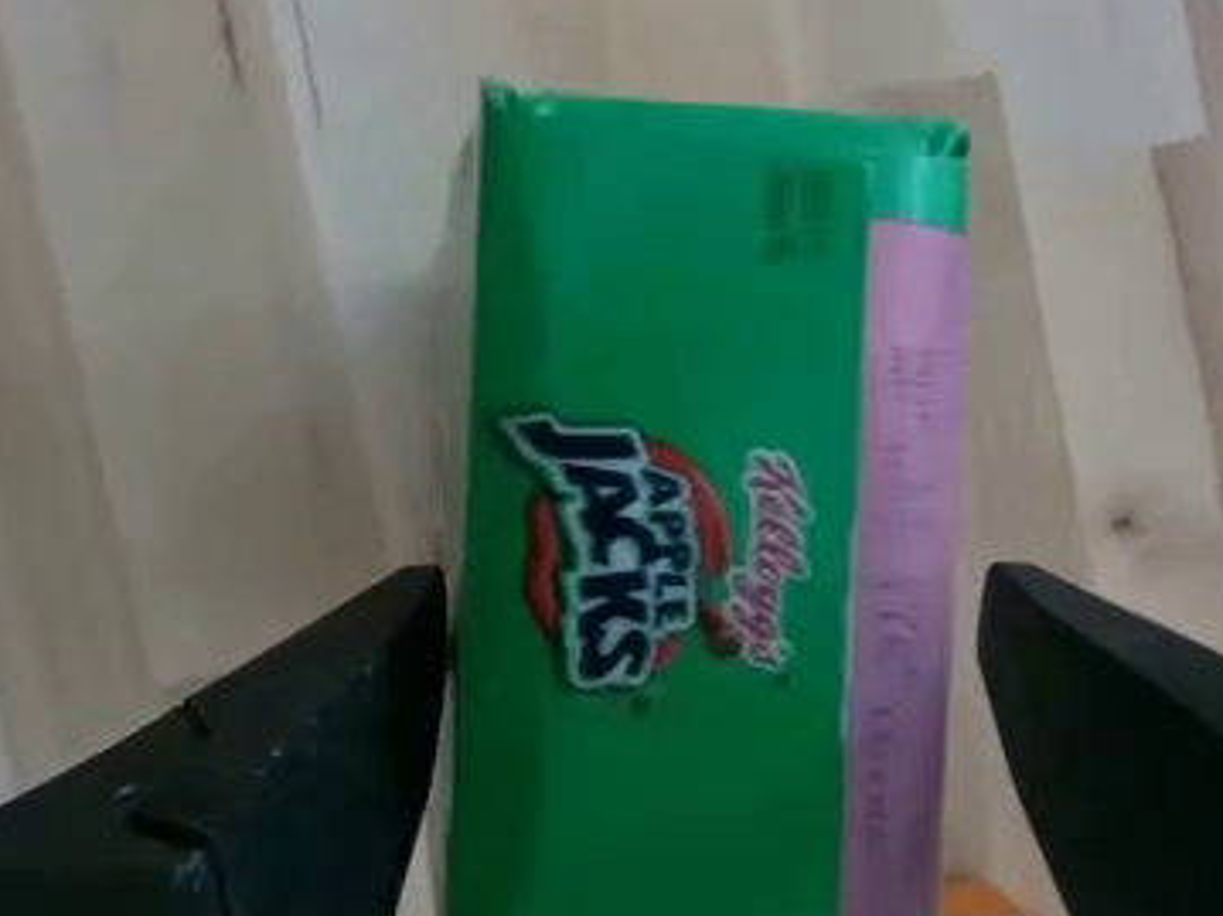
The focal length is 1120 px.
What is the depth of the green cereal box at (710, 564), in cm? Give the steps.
Actual size ≈ 3.8 cm
Opposite edges: (464, 552), (947, 576)
Apparent size = √((947 - 464)² + (576 - 552)²) = 484 px
Depth = focal length × actual size / apparent size = 1120 × 3.8 / 484 = 8.8 cm
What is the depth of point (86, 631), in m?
0.199
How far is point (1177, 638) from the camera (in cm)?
8.8
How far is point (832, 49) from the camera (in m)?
0.216
